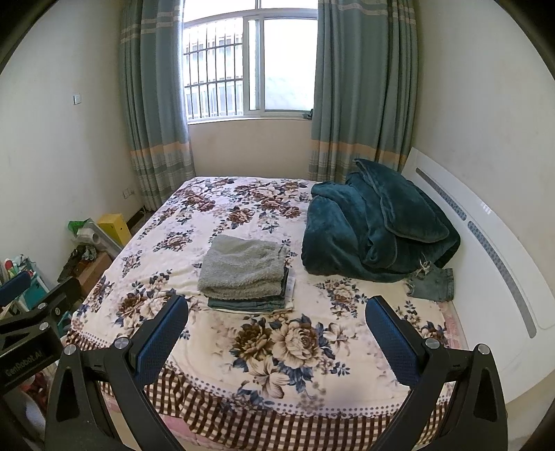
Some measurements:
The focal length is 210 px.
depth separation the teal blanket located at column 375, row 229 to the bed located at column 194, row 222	36.4 centimeters
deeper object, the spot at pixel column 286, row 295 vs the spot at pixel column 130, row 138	the spot at pixel column 130, row 138
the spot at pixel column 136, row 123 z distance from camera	156.1 centimeters
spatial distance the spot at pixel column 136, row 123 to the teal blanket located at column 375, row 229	225.3 centimeters
